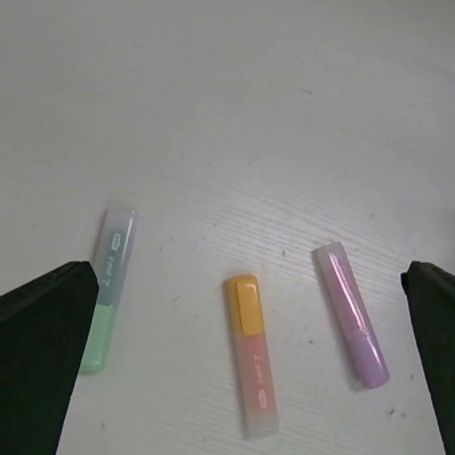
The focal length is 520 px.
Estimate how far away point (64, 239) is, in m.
0.374
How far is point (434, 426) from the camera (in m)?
0.426
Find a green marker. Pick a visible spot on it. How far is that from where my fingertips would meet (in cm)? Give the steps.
Where the fingertips would meet: at (250, 272), depth ~ 14.9 cm
Green marker: at (108, 288), depth ~ 36.5 cm
Ahead = object depth - fingertip depth = 36.5 - 14.9 = 21.6 cm
Right of the fingertips ~ -10.7 cm
Down from the fingertips ~ 3.5 cm
Straight-line distance = sqrt(ahead**2 + right**2 + down**2) = sqrt(21.6**2 + (-10.7)**2 + 3.5**2) = 24.4 cm
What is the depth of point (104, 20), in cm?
42.3
